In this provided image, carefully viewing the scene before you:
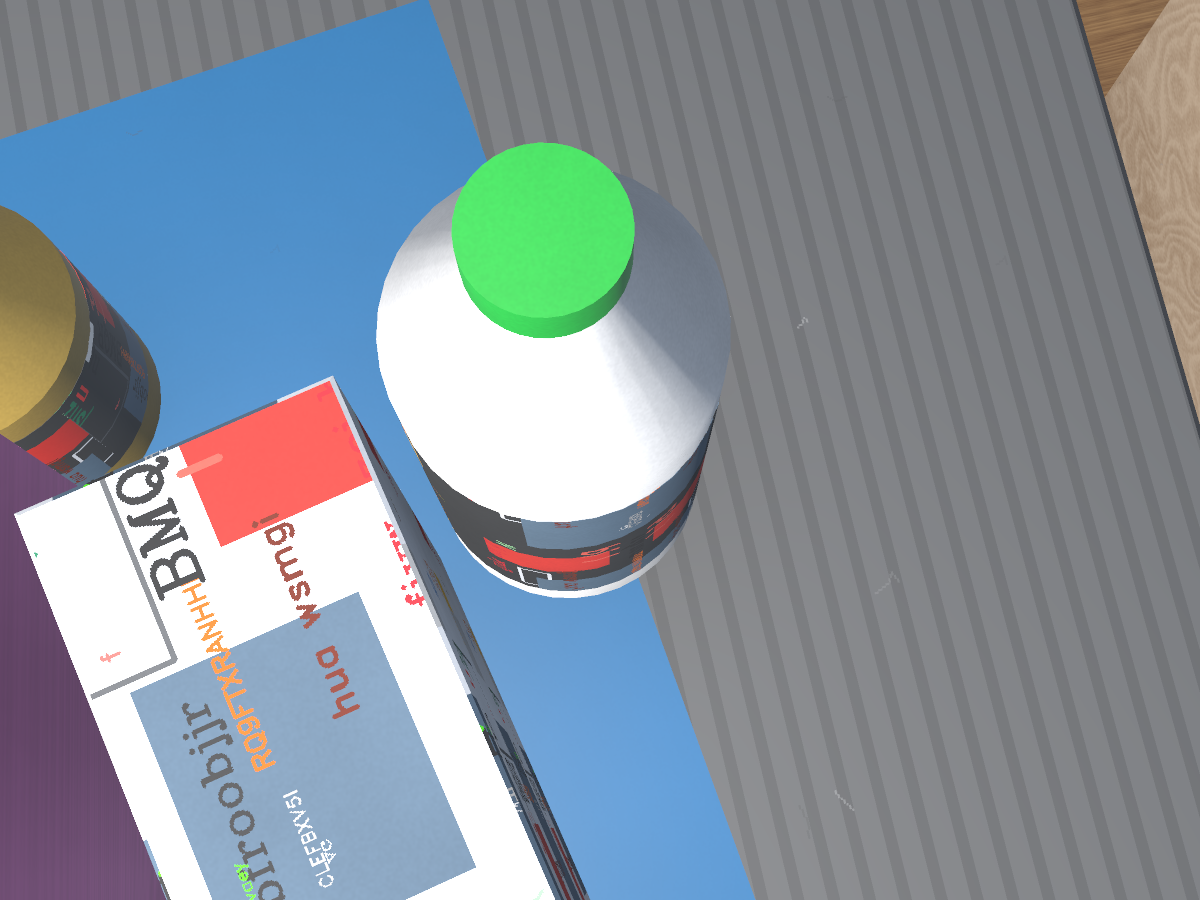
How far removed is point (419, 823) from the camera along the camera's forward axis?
29.6 centimetres

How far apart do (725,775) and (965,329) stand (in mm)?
138

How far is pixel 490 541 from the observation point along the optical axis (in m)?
0.440

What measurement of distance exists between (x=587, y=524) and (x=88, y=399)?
0.139 meters

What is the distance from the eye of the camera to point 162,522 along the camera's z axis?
30.5 cm

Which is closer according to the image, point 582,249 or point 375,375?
point 582,249

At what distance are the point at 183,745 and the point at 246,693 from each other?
12mm

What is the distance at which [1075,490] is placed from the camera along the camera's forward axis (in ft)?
1.694

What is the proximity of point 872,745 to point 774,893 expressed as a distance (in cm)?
4.6

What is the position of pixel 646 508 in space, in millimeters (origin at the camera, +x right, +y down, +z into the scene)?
(10, 12, 405)

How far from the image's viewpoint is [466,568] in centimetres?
51.2

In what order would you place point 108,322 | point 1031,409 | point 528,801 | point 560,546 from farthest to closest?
point 1031,409 → point 108,322 → point 560,546 → point 528,801

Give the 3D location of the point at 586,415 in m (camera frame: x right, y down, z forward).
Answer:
(-0.002, -0.006, 0.350)

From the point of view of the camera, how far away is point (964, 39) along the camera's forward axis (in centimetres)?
54.2

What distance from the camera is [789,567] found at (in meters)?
0.512

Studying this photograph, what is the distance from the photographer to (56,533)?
0.305 metres

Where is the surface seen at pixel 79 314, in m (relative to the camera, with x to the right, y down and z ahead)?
(-0.120, -0.031, 0.442)

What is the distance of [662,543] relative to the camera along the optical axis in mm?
482

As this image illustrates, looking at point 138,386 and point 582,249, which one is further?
point 138,386

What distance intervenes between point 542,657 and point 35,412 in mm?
148

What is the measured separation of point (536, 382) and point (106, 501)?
0.079 m

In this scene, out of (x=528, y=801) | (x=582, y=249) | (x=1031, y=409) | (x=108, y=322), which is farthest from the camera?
(x=1031, y=409)
